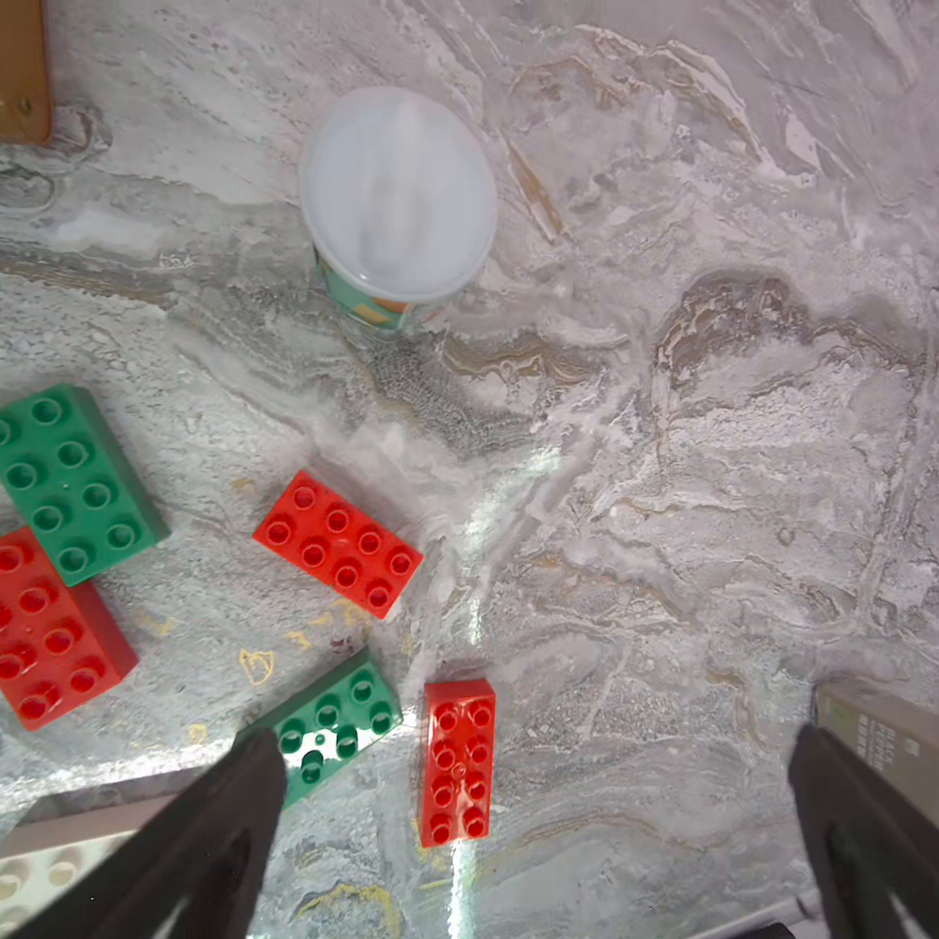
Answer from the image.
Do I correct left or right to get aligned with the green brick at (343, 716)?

Left.

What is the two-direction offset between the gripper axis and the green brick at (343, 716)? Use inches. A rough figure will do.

Left 3 inches and down 4 inches.

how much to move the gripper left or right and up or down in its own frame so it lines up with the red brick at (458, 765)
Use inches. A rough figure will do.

Left 1 inch and down 6 inches.

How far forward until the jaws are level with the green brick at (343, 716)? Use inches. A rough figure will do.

4 inches.

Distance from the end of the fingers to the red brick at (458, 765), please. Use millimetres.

175 millimetres.

